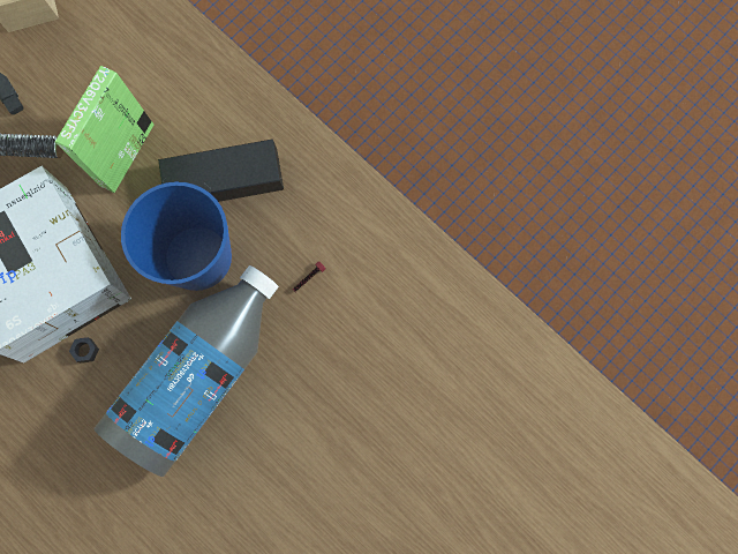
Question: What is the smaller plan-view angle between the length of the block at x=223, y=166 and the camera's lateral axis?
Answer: Approx. 10 deg

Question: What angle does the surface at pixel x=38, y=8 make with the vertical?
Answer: Approx. 0 deg

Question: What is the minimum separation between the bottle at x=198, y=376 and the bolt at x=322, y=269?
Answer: Approx. 20 mm

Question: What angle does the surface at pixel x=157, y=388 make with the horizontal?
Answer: Approx. 7 deg

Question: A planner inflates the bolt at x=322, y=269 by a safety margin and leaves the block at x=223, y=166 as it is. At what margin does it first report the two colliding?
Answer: Approx. 74 mm

